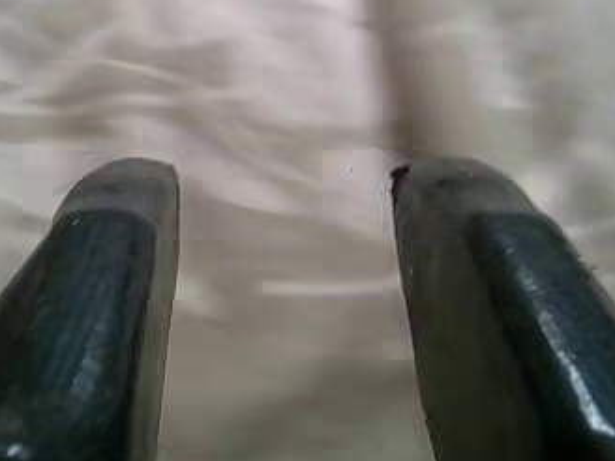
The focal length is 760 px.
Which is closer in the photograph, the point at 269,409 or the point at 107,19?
the point at 269,409

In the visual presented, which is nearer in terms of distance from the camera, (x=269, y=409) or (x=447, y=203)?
(x=447, y=203)

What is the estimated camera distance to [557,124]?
0.226 m

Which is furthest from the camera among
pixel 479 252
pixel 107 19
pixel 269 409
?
pixel 107 19

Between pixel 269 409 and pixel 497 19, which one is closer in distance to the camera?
pixel 269 409

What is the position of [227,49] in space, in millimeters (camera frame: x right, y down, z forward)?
(-23, -52, 212)

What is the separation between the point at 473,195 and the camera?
8.0cm

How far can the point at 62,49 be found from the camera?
205 millimetres

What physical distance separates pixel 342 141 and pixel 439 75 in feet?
0.131

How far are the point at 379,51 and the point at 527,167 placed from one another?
5.4cm

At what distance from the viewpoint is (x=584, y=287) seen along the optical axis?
0.067m

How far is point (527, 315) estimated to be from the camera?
6.4 cm

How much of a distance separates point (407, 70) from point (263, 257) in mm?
73

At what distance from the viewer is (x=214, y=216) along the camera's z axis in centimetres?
19.3

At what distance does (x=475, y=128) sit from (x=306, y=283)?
70 millimetres

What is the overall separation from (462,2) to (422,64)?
3.1 cm

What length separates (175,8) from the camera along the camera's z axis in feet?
0.705

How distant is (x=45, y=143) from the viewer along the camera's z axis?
0.194 metres

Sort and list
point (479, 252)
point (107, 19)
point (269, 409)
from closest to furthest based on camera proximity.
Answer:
1. point (479, 252)
2. point (269, 409)
3. point (107, 19)

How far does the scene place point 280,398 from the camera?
18.2 centimetres

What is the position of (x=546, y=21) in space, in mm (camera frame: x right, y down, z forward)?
(77, -68, 240)

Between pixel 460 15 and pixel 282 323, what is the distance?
0.376ft

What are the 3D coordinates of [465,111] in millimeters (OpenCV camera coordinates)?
(46, -35, 218)
